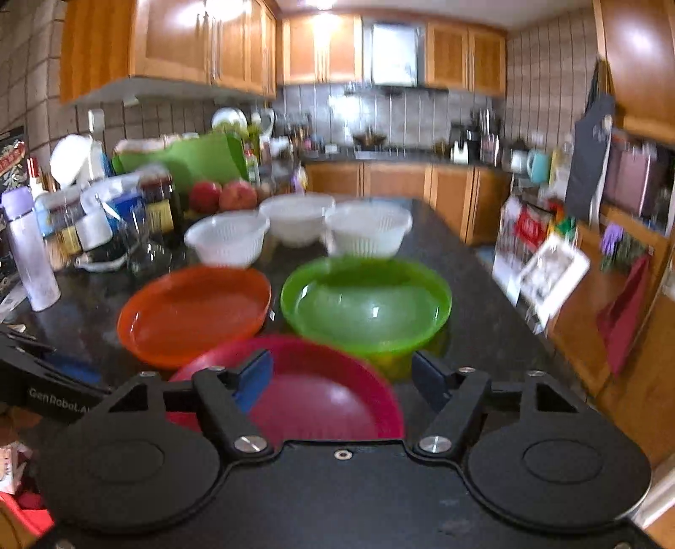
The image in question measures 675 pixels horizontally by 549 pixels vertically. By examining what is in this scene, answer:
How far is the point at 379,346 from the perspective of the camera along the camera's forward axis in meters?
0.275

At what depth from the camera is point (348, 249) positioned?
0.427m

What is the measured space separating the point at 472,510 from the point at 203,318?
1.125 ft

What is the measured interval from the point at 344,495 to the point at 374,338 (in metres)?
0.264

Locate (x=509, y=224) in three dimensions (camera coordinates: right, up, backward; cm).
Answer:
(133.4, 43.6, -229.0)

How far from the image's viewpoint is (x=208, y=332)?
1.005 feet

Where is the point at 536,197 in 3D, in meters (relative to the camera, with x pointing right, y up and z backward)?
(1.280, 0.540, -1.781)

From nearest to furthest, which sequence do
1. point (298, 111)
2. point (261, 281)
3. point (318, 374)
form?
point (318, 374) → point (261, 281) → point (298, 111)

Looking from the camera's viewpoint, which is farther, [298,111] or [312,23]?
[298,111]

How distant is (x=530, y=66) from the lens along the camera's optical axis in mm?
1836

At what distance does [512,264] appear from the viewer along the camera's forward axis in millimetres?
1975

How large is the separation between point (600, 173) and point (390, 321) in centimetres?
146.6

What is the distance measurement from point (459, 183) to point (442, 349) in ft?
8.551

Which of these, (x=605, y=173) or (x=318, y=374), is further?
(x=605, y=173)

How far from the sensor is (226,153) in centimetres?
69.4

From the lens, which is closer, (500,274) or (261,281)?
(261,281)

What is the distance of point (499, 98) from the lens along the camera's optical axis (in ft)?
8.157

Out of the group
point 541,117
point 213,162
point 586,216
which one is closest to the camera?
point 213,162

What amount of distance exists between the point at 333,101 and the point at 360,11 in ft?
3.171

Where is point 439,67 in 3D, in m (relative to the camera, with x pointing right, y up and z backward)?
(0.839, 1.865, -2.262)

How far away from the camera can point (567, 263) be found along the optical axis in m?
1.288

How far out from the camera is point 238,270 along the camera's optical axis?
38.8cm

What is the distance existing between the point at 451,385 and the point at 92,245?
59.3 cm
